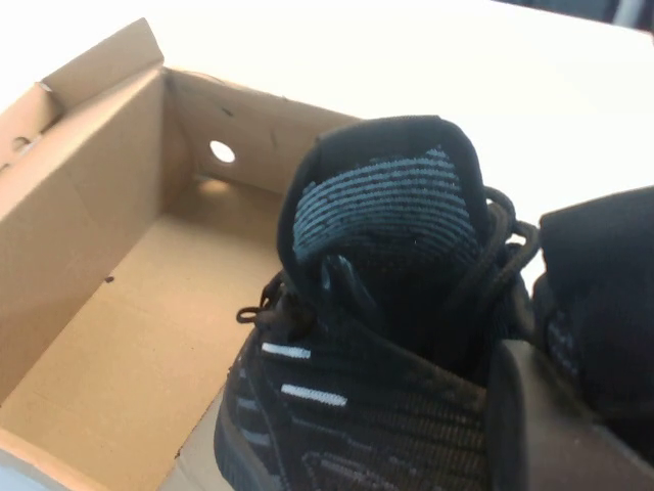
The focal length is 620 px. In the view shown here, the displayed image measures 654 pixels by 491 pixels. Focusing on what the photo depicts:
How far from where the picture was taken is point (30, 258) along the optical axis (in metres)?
0.451

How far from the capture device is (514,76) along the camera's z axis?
0.661 m

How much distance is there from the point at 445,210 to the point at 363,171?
2.2cm

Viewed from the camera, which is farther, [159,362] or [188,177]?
[188,177]

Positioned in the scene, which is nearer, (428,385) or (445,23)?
(428,385)

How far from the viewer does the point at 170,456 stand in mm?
436

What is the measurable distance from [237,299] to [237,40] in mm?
383

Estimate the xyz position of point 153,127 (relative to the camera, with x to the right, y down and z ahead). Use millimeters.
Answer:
(-144, -112, 530)

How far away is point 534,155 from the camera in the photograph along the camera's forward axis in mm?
589

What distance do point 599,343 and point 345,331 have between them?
5.9 centimetres

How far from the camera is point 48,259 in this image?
0.468 metres

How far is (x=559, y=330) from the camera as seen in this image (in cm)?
10.4

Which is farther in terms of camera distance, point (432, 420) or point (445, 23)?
point (445, 23)

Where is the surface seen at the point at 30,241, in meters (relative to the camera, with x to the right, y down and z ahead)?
(-0.210, -0.012, 0.447)

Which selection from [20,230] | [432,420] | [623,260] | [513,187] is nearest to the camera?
[623,260]

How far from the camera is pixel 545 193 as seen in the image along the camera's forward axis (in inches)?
22.01

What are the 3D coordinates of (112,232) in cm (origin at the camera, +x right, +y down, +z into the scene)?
(-17.7, -2.2, 52.3)

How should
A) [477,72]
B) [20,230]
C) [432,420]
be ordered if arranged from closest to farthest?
[432,420] < [20,230] < [477,72]

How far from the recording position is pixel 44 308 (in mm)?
478

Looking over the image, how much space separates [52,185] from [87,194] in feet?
0.115

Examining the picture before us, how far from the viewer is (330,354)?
5.64 inches

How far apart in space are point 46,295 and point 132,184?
11.5 centimetres

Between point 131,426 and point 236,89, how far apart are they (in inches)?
10.47
